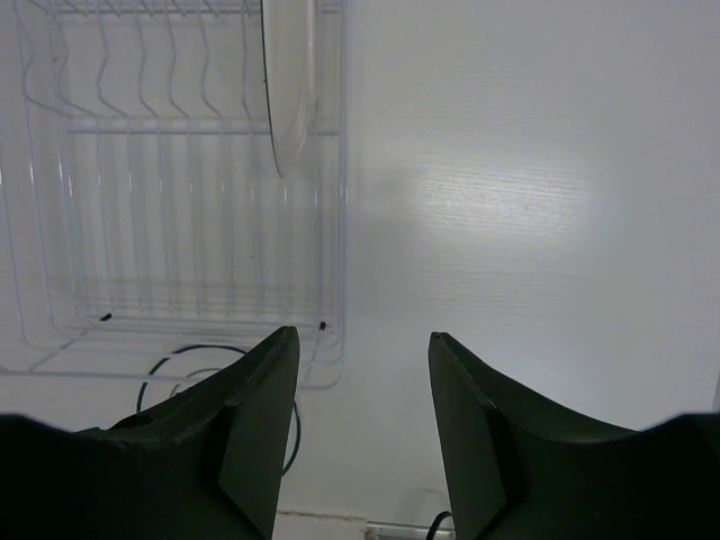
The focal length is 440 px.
**Could you estimate how far point (x=401, y=240) is from the camera? In mm, please. Just the number.**
442

**At which pixel can you see a rack, and how far away, in mm?**
(x=170, y=225), 452 millimetres

